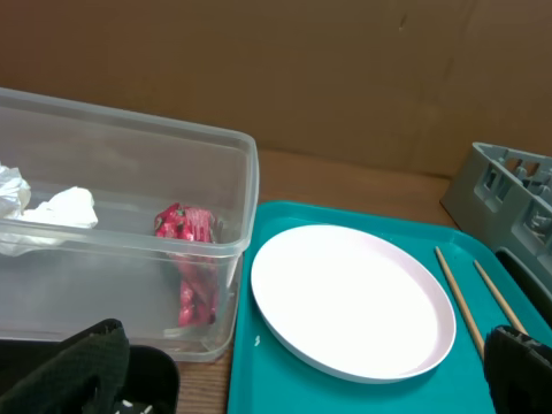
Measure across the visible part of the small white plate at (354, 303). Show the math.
True span ≈ 18.1 cm
Edges: (255, 257), (448, 353)
Span in pixels = sqrt((448 - 255)^2 + (353 - 257)^2) = 216 px
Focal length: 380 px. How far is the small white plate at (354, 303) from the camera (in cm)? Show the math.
Distance = focal length * true span / span in pixels = 380 * 18.1 / 216 = 31.8 cm
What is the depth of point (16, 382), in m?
0.061
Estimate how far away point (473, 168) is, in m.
0.524
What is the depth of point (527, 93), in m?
0.616
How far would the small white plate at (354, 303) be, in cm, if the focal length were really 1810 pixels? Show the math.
Distance = focal length * true span / span in pixels = 1810 * 18.1 / 216 = 151.7 cm
